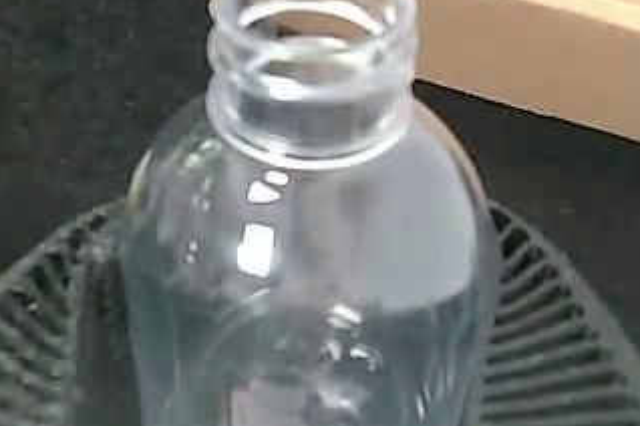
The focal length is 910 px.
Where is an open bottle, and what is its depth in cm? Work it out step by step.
Pixel: (308, 344)
Endpoints: (121, 268), (486, 268)
Size in pixels = 486 − 121 = 365 px
True size ≈ 4.4 cm
Distance = focal length × true size ÷ size in pixels = 910 × 4.4 ÷ 365 = 11.0 cm
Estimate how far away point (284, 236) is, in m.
0.102
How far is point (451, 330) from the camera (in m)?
0.109
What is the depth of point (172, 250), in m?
0.107
